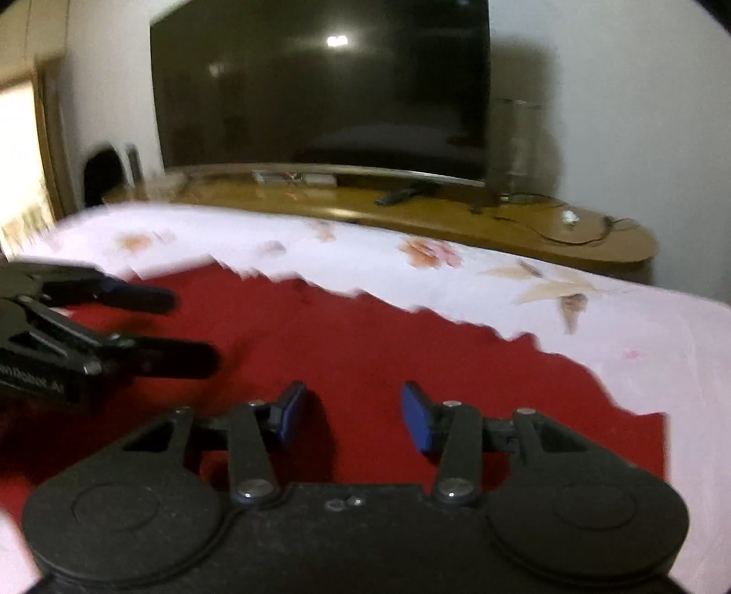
**Estimate the depth separation of the spot at pixel (186,83) relative to the spot at pixel (497,136). (Unit: centimeters) Leave out the unit.**
13.9

**If I'm looking through this camera, how far away is the spot at pixel (421,189) (centimeters)? Leave out the unit.**
80.2

**Please tell me the depth of the spot at pixel (191,253) as seen from the camera. (Unit: centimeters) Leave out the unit.**
36.5

